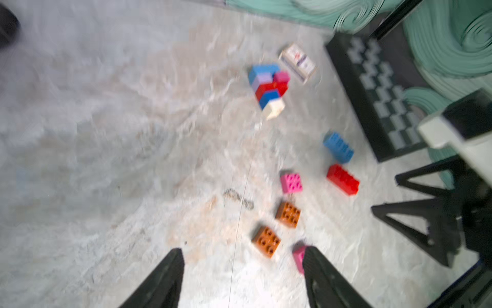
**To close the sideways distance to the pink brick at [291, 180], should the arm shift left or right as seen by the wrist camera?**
Right.

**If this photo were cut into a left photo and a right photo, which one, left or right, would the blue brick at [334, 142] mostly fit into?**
Right.

